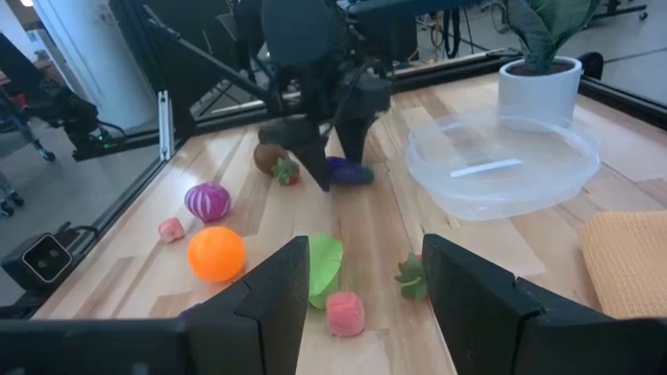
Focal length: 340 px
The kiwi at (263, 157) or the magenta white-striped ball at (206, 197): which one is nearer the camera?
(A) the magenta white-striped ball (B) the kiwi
A
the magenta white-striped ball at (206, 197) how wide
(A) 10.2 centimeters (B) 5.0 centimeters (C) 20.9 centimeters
B
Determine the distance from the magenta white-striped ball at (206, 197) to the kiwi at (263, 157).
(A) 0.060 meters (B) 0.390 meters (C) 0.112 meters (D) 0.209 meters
C
